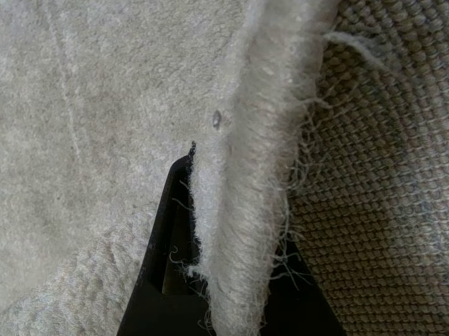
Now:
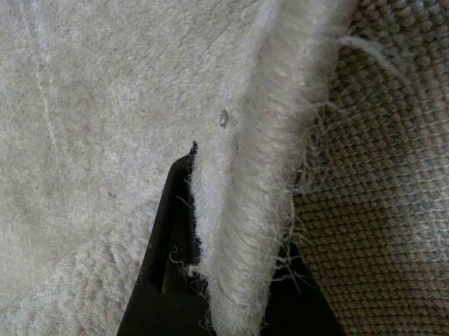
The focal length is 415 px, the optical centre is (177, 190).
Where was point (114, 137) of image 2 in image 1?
[141, 149]
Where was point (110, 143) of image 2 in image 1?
[137, 155]
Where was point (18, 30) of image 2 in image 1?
[45, 40]
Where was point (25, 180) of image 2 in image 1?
[46, 190]
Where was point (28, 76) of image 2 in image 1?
[53, 86]
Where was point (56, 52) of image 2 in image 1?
[83, 62]
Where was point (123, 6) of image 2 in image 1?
[155, 17]
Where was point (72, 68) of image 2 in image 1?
[100, 79]
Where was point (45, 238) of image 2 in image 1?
[65, 249]
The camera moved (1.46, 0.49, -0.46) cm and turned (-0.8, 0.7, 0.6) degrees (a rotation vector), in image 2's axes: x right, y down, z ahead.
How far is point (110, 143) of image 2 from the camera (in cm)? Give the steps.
In image 1: (137, 155)
Lens distortion: small
With the camera's turn undone = (137, 155) rotated by (0.8, -0.7, -0.6) degrees = (131, 150)
Disparity in x = 131 - 110 = 21 px
Pixels from centre = 131 - 177 = -46 px
Depth = (focal length × move right - pixels from centre × move ahead) / disparity = (415 × 1.46 - (-46) × (-0.46)) / 21 = (605.9 - 21.16) / 21 = 584.74 / 21 = 27.8 cm
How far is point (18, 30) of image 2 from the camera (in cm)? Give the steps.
In image 1: (45, 40)
Lens distortion: small
With the camera's turn undone = (45, 40) rotated by (0.8, -0.7, -0.6) degrees = (37, 34)
Disparity in x = 37 - 18 = 19 px
Pixels from centre = 37 - 177 = -140 px
Depth = (focal length × move right - pixels from centre × move ahead) / disparity = (415 × 1.46 - (-140) × (-0.46)) / 19 = (605.9 - 64.4) / 19 = 541.5 / 19 = 28.5 cm
